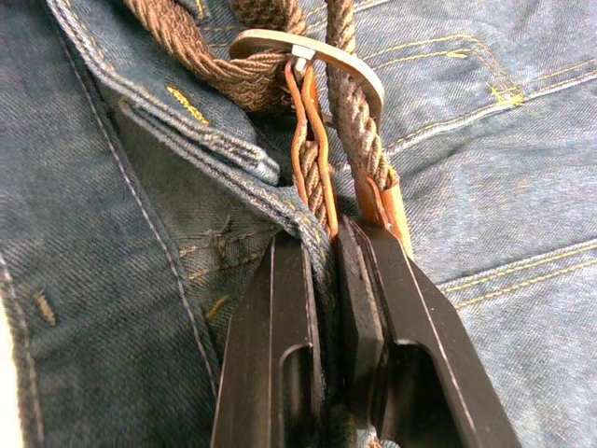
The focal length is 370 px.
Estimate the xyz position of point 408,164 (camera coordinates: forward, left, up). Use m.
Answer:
(0.130, -0.039, 0.020)

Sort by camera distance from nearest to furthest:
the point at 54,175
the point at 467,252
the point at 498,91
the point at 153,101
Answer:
1. the point at 153,101
2. the point at 54,175
3. the point at 467,252
4. the point at 498,91

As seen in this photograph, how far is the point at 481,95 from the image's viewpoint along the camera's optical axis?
0.500 ft

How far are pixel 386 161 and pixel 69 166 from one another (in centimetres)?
8.8

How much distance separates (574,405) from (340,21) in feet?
0.449

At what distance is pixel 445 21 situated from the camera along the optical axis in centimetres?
16.6

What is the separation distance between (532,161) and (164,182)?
0.459 feet

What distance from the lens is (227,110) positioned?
0.100 meters

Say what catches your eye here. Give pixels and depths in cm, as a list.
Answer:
- braided belt (359, 131): 8.9 cm

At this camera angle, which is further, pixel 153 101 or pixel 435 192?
pixel 435 192

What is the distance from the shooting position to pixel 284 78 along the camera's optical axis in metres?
0.097

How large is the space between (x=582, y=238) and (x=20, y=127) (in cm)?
19.6

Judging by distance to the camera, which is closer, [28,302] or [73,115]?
[28,302]

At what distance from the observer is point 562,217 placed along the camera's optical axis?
14.2 cm

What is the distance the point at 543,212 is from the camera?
140 mm

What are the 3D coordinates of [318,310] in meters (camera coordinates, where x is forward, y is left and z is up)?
(0.071, -0.004, -0.017)

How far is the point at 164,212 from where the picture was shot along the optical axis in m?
0.108

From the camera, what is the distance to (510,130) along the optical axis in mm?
151
